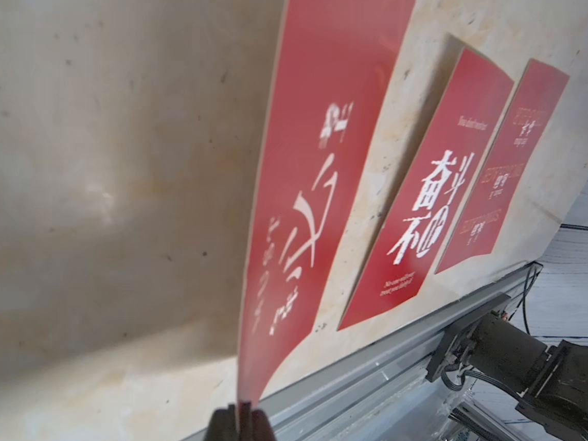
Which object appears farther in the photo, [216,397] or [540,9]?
[540,9]

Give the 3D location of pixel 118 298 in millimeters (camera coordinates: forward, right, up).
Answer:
(88, -49, -20)

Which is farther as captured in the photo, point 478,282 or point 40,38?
point 478,282

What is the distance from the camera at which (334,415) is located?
10.35 inches

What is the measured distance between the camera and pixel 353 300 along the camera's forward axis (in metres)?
0.20

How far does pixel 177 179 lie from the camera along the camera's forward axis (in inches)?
3.40

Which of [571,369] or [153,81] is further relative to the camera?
[571,369]

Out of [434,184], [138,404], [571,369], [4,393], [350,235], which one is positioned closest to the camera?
[4,393]

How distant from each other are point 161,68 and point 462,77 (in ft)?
0.47

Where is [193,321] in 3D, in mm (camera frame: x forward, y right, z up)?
(115, -35, -33)

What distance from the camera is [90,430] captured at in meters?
0.10

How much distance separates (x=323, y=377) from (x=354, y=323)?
0.124ft

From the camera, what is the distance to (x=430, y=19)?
14.0 cm

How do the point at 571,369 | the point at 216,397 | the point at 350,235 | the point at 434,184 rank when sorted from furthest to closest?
the point at 571,369 > the point at 434,184 > the point at 350,235 > the point at 216,397

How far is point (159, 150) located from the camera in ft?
0.26

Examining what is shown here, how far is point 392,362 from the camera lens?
0.31 metres

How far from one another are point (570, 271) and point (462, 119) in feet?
2.06

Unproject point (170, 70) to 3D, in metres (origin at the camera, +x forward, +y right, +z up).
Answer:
(0.073, -0.028, 0.032)

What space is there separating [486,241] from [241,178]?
31.3 cm

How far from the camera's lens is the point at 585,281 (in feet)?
2.21

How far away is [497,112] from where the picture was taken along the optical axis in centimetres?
22.6

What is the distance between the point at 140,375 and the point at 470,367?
1.463ft
